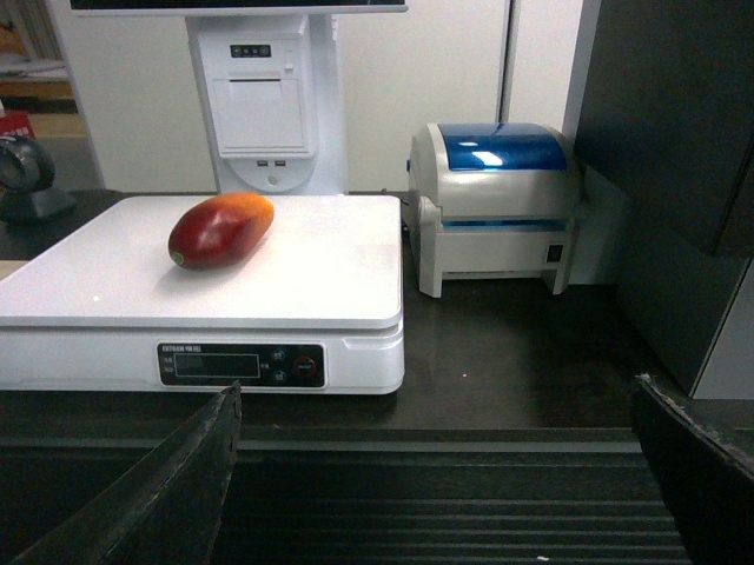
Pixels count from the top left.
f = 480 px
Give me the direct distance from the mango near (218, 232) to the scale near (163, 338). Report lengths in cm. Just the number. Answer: 9.7
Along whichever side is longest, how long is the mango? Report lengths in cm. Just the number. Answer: 9.4
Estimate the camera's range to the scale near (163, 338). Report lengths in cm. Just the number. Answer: 36.7
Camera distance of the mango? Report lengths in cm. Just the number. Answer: 40.0
